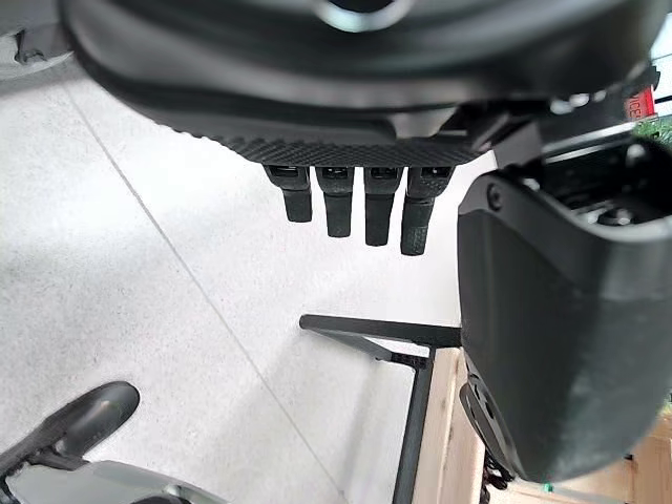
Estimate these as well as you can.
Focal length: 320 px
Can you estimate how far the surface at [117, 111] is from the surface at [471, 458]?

25.2 inches.

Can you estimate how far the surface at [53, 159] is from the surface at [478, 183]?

22.0 inches.

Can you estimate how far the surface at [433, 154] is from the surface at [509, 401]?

2.4 inches.

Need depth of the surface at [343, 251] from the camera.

30.6 inches.

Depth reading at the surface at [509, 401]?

3.0 inches.

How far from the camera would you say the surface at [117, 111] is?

18.4 inches.

